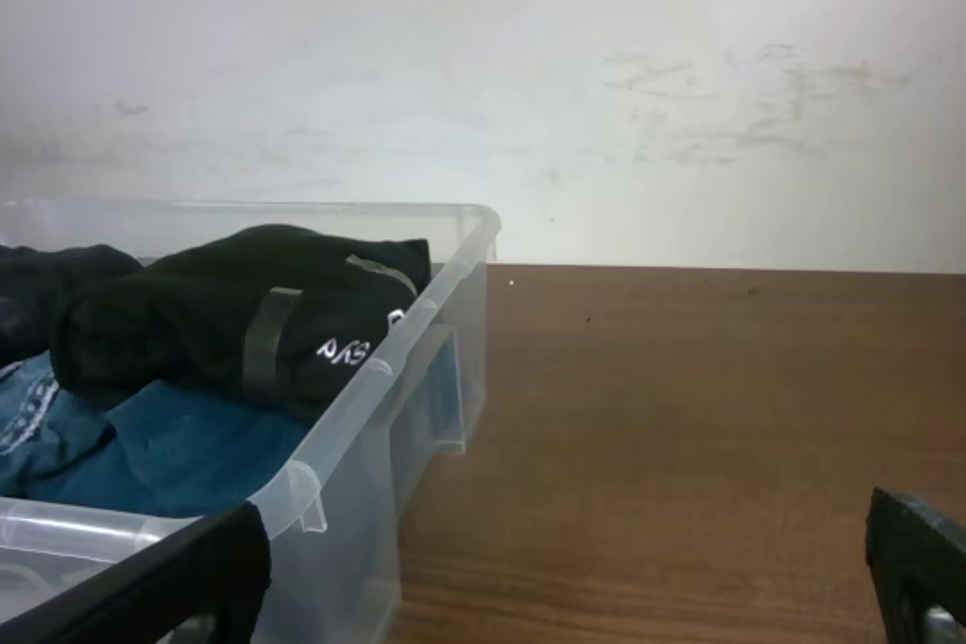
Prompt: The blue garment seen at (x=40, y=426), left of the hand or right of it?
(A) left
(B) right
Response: A

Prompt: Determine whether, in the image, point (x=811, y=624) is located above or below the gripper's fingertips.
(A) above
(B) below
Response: B

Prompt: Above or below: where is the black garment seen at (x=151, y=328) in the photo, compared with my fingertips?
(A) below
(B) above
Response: B

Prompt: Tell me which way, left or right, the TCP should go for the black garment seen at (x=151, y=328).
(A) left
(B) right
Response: A

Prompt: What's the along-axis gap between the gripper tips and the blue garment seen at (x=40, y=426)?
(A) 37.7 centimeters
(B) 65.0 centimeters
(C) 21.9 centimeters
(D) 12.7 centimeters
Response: D

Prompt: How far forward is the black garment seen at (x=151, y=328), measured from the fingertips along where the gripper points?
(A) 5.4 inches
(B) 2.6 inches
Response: A

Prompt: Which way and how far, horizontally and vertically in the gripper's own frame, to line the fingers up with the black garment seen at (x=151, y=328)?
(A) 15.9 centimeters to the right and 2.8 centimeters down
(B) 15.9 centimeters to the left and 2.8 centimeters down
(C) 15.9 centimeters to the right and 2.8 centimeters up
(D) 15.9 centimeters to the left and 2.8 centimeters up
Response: B

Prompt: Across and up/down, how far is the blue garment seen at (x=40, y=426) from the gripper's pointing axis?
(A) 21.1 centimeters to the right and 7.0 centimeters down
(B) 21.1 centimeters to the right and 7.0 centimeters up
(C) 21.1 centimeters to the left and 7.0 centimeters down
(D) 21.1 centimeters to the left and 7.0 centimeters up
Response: C

